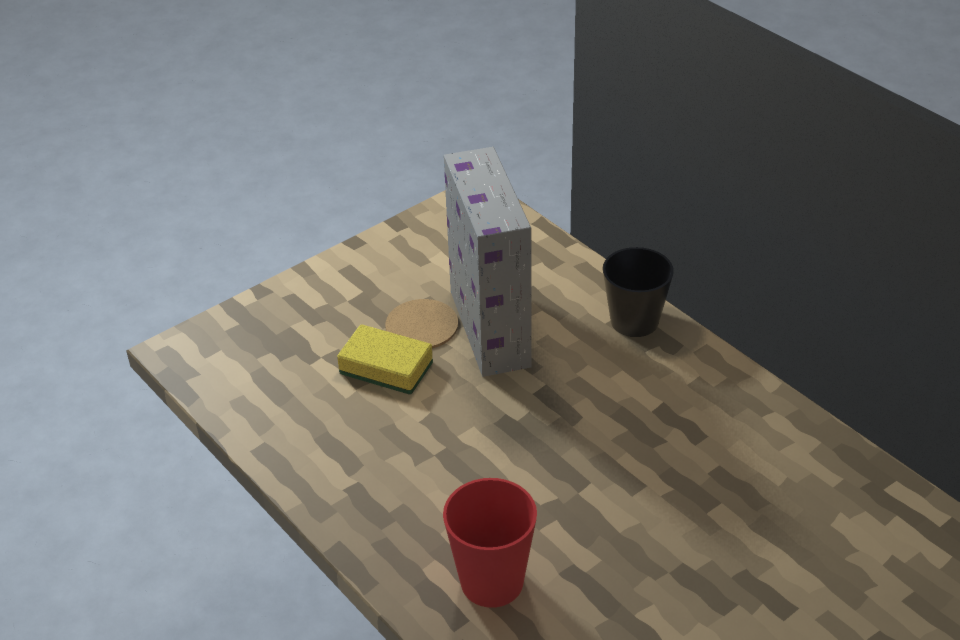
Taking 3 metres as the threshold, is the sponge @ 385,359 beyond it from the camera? no
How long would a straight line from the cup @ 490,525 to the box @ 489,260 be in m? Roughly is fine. It comes to 0.3 metres.
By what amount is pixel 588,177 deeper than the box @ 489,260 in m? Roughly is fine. Pixel 588,177 is 0.5 metres farther back.
